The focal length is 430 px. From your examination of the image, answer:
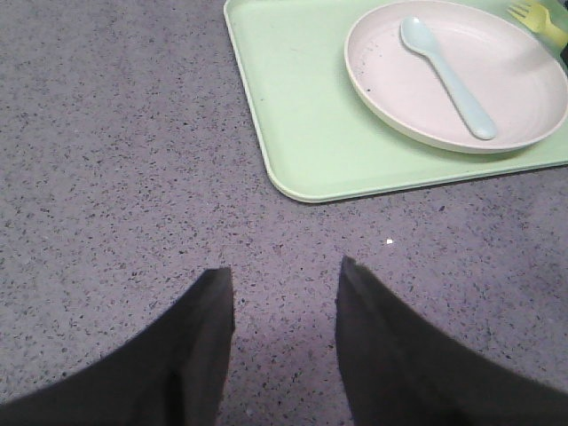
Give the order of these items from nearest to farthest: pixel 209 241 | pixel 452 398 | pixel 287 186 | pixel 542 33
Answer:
pixel 452 398 < pixel 209 241 < pixel 287 186 < pixel 542 33

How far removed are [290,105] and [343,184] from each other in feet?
0.304

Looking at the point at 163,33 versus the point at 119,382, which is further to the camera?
the point at 163,33

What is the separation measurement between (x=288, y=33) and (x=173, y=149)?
182 mm

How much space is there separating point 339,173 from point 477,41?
22.4 centimetres

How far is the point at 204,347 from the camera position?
8.7 cm

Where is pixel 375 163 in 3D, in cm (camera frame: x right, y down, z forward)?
(7.2, -2.3, 34.6)

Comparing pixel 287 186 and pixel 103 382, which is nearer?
pixel 103 382

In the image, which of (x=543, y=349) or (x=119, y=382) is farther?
(x=543, y=349)

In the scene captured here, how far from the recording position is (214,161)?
0.336 m

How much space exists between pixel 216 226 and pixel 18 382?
0.141 m

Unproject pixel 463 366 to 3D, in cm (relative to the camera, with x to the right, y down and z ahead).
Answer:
(2.8, 2.7, 7.0)

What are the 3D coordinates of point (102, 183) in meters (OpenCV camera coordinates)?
(-0.132, -0.007, 0.316)

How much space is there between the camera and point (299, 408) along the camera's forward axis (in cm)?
24.2

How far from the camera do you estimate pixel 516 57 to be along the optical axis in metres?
0.418

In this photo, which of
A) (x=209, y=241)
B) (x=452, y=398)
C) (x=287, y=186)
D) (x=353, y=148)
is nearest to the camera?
(x=452, y=398)

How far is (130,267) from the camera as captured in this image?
0.281m

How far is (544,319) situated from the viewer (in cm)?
28.4

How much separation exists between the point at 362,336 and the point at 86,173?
0.283 metres

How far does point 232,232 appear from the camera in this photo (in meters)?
0.302

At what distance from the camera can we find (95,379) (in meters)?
0.066

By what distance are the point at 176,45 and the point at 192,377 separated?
38.6 centimetres

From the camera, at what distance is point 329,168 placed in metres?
0.339
